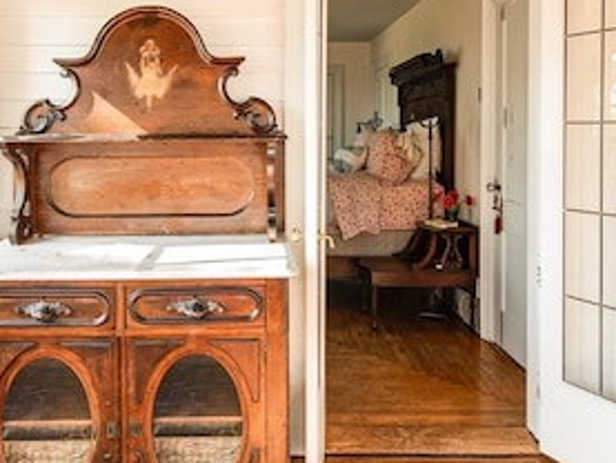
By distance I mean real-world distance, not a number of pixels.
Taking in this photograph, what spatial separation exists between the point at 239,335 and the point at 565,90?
1664mm

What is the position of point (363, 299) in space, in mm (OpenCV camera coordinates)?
(421, 507, 4959)

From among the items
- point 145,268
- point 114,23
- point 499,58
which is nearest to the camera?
point 145,268

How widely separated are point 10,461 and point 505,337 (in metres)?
2.93

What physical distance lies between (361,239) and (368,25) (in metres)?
3.21

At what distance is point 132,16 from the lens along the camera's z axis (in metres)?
2.30

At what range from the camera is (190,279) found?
1917 mm

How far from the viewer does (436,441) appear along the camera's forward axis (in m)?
2.86

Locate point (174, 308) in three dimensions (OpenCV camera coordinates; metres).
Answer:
(-0.43, 0.23, 1.94)

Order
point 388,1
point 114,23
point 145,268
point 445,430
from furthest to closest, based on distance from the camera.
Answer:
point 388,1
point 445,430
point 114,23
point 145,268

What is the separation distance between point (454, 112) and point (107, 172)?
9.85 feet

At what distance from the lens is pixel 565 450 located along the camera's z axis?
8.89ft

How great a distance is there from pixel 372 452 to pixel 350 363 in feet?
3.13

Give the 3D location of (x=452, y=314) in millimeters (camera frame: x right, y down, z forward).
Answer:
(1049, 583, 4682)

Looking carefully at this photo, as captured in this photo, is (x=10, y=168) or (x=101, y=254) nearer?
(x=101, y=254)

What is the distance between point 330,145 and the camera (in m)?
8.34

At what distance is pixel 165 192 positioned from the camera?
8.05 feet

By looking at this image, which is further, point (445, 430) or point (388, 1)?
point (388, 1)

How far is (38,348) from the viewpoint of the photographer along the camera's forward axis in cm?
194

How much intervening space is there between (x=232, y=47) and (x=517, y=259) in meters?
2.21

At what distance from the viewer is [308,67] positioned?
6.78 feet

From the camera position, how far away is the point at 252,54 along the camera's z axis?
248 centimetres

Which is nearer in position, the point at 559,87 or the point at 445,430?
the point at 559,87
